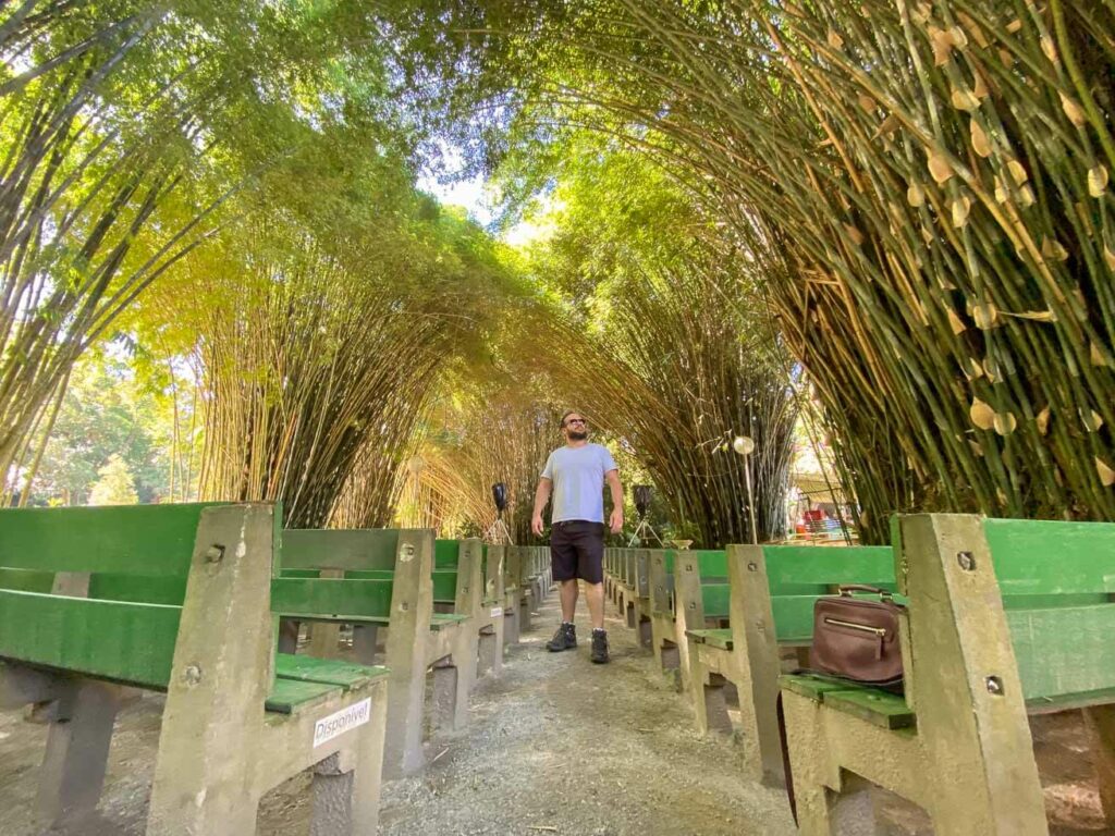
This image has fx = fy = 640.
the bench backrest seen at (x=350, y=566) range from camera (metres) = 2.43
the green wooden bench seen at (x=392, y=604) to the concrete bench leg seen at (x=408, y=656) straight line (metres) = 0.19
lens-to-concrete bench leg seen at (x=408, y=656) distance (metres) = 2.27
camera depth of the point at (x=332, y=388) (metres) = 4.84
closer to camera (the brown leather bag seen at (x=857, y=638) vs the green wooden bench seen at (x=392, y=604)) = brown leather bag
